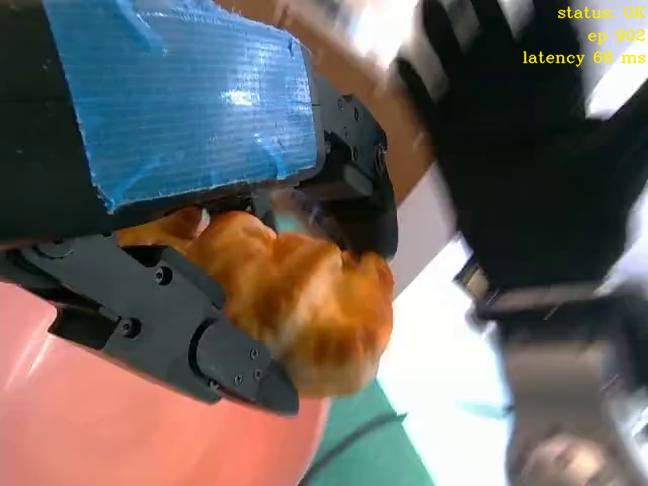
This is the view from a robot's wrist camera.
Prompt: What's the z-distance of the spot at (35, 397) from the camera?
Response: Somewhere near 213mm.

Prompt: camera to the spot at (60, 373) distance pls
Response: 228mm.

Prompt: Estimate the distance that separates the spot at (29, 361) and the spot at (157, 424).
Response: Best guess: 80mm.

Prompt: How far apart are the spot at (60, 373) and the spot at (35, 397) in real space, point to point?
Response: Roughly 17mm in a straight line.

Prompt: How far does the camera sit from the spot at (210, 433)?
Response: 247mm, roughly.

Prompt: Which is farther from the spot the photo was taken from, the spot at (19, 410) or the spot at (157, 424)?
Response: The spot at (157, 424).

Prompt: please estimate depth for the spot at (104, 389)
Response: Approximately 235mm.

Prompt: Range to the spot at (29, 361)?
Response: 222mm, roughly.

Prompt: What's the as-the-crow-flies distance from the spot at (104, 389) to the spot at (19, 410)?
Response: About 41mm.

